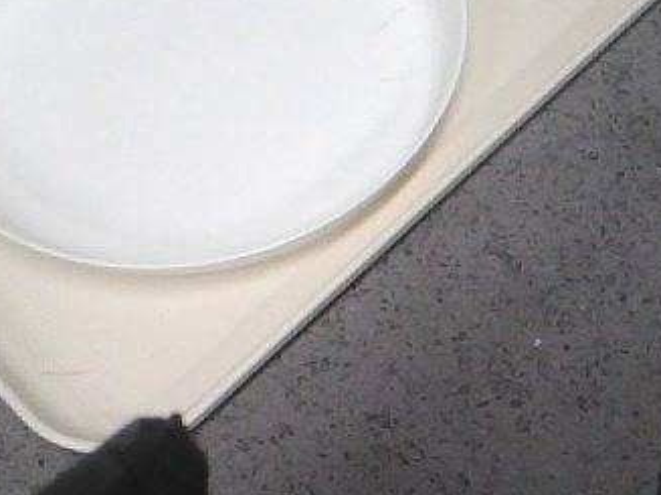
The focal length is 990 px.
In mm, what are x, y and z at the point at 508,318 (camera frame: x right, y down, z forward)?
(54, 22, 298)

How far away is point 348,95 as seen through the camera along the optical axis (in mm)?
338

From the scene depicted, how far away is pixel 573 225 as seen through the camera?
311 millimetres

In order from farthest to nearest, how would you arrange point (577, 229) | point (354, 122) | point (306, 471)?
point (354, 122) > point (577, 229) > point (306, 471)

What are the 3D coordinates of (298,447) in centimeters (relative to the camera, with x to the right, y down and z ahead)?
(-0.9, 5.7, 28.6)

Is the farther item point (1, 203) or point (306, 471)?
point (1, 203)

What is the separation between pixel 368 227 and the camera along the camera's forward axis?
31.4cm

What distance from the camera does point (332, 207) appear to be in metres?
0.314

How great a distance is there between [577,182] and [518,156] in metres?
0.021

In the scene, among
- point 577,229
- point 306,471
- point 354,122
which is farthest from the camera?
point 354,122

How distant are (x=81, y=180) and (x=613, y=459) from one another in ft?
0.618

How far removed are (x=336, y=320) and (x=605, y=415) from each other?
8.5 centimetres

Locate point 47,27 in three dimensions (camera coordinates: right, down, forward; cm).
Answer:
(-9.9, -7.7, 36.5)

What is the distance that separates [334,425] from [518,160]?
0.107m

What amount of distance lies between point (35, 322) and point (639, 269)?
0.185 metres

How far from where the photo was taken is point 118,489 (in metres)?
0.096

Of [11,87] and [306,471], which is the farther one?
[11,87]

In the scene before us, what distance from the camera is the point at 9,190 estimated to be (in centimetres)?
32.9

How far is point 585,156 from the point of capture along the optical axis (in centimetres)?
32.3

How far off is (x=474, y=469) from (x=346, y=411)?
41 mm

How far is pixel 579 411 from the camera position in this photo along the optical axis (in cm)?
28.1

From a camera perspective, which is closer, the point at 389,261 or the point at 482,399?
the point at 482,399

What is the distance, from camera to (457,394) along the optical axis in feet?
0.943
